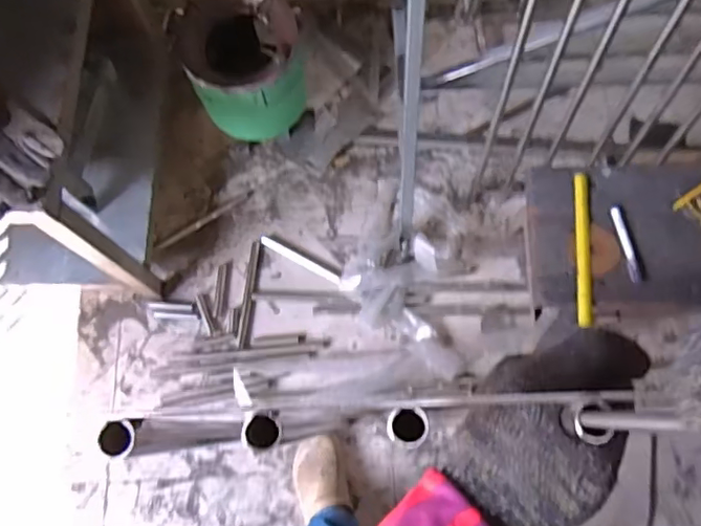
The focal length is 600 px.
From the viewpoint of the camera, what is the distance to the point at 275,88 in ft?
3.912

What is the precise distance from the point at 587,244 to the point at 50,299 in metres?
1.122

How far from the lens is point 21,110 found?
0.912 metres

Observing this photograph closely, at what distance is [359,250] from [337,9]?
0.652 meters

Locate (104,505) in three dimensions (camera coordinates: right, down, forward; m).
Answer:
(-0.491, 0.484, 1.235)

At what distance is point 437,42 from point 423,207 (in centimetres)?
45.8

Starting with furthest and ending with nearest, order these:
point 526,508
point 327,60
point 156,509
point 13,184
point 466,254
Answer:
1. point 327,60
2. point 466,254
3. point 156,509
4. point 13,184
5. point 526,508

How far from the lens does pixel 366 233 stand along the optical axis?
1.391 meters

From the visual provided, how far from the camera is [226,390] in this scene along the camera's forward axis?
1.315 m

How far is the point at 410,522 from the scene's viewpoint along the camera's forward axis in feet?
1.082

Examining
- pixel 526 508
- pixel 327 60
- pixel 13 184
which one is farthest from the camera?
pixel 327 60

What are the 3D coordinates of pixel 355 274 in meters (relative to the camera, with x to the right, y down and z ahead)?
(0.012, 0.024, 1.328)

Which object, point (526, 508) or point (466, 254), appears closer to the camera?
point (526, 508)

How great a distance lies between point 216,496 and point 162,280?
1.552 feet

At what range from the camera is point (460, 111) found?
1454 mm

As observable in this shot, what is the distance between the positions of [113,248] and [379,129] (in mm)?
692

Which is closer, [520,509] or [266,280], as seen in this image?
[520,509]

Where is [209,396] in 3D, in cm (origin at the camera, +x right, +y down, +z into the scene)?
(-30.1, 28.5, 130.6)

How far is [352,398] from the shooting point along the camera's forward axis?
129.3 cm

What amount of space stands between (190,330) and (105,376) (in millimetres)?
198

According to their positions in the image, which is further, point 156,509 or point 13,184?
point 156,509

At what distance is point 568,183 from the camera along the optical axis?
1.010 meters

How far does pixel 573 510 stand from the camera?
0.306 m
